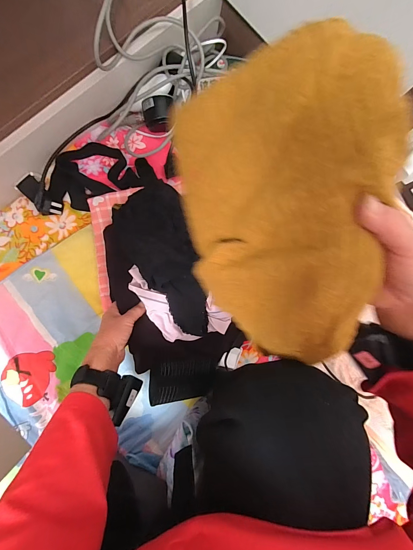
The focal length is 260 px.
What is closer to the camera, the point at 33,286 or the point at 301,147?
the point at 301,147

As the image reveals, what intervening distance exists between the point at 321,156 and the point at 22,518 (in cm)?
36.7

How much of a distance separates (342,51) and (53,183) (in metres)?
0.552

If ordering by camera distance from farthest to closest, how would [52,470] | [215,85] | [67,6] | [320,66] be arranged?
[67,6] → [52,470] → [215,85] → [320,66]

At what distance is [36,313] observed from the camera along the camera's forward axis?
52.5 centimetres

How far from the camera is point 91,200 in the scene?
1.756 feet

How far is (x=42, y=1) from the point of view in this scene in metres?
0.480

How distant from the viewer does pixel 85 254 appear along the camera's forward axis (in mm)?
550

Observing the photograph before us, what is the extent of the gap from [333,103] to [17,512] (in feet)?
1.313

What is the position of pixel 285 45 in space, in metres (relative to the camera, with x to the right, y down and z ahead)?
(0.056, -0.162, 0.188)

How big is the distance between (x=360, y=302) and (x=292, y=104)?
0.540 ft

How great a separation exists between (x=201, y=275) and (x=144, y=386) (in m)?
0.362

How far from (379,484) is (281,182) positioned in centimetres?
72.6

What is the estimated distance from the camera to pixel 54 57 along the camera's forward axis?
1.636 feet

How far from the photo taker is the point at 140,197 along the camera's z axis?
0.494 meters

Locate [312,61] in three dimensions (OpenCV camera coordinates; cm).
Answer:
(7.3, -14.7, 18.2)

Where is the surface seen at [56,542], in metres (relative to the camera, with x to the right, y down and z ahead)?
(-0.116, 0.207, 0.204)

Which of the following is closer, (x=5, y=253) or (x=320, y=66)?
(x=320, y=66)

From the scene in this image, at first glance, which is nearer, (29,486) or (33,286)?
(29,486)

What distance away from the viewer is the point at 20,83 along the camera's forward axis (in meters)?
0.485

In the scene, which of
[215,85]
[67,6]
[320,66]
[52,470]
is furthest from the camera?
[67,6]

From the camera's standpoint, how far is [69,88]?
481mm

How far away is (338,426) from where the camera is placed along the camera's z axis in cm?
27.3
